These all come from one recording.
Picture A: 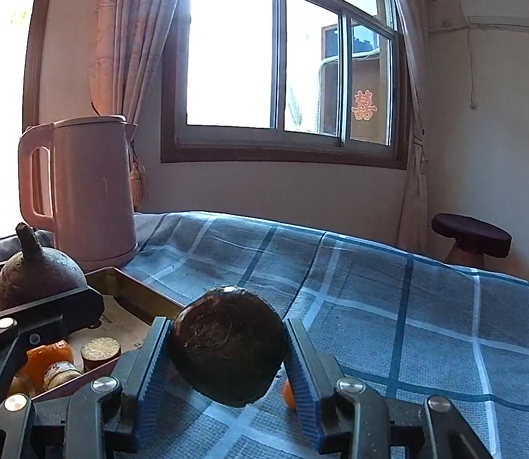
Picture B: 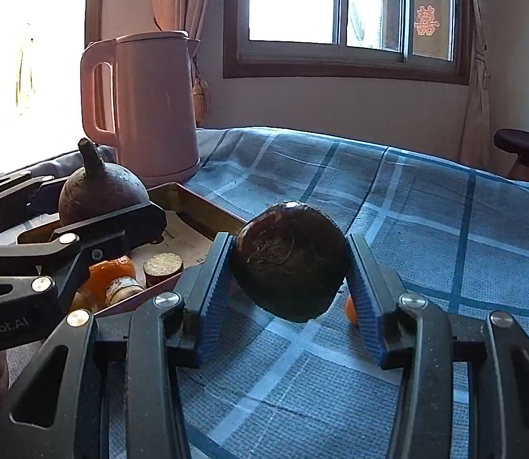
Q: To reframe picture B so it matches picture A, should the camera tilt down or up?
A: up
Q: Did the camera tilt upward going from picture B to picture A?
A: yes
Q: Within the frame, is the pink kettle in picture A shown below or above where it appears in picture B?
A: below
